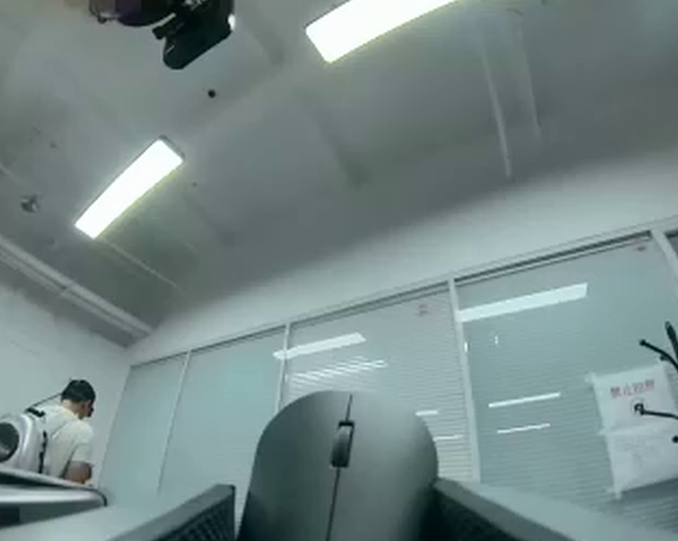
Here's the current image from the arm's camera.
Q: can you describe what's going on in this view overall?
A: the camera is looking up inside a room with bright rectangular ceiling lights and a row of glass panels with blinds. a dark grey computer mouse is up close at the bottom between the gripper's jaws. a person in a light shirt is off to the left, facing away.
Q: dist the surface at (x=472, y=259) to the surface at (x=533, y=459)? (in feet)
A: 3.3
Q: Give me the direct distance from the surface at (x=240, y=468) to the black mouse @ (x=329, y=535). (in feet)
A: 6.5
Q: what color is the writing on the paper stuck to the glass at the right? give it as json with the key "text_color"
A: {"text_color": "red"}
Q: Tell me how far it is between the surface at (x=111, y=372) and the surface at (x=435, y=83). (in feet)
A: 12.4
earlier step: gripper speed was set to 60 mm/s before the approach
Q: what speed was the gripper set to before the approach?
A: it was set to 60 mm/s.
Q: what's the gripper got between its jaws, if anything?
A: there's a dark grey computer mouse between its jaws.
